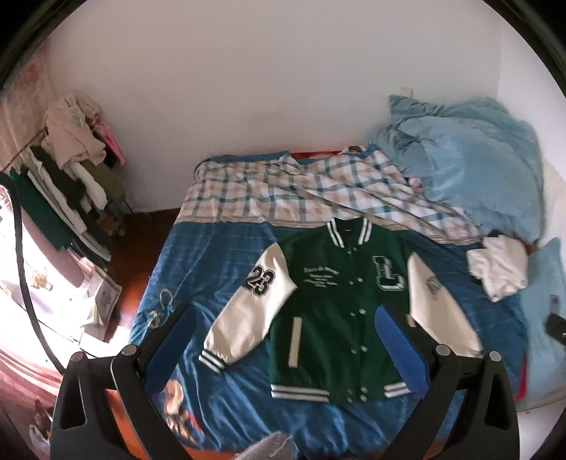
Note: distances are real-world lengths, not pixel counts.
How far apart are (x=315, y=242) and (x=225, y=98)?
3.014ft

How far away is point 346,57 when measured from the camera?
760 millimetres

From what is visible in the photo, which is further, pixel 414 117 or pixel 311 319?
pixel 414 117

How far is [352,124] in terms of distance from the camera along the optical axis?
1.06 m

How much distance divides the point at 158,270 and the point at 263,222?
0.49m

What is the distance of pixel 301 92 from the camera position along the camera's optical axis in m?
0.95

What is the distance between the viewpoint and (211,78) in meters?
0.88

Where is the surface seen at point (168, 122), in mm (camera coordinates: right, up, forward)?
(-725, 729, 1066)

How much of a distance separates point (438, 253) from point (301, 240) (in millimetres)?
544

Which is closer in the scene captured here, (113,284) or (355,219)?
(355,219)

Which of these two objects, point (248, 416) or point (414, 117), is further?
point (414, 117)

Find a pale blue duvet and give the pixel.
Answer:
[470,170]

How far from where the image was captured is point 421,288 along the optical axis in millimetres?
595

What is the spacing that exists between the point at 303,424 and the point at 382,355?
0.29 metres

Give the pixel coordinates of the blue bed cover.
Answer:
(197,262)

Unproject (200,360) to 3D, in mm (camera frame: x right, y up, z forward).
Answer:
(-260, -368, 556)

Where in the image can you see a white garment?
(495, 265)

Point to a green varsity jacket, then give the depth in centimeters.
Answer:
(336,304), 63.6 centimeters

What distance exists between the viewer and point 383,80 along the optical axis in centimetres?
81.9

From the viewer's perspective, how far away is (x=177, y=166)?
133.0cm

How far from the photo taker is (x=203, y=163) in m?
1.20

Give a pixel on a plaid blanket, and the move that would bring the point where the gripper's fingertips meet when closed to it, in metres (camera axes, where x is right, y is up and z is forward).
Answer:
(283, 198), offset (-0.007, 0.218, 0.824)

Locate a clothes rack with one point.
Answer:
(74,184)
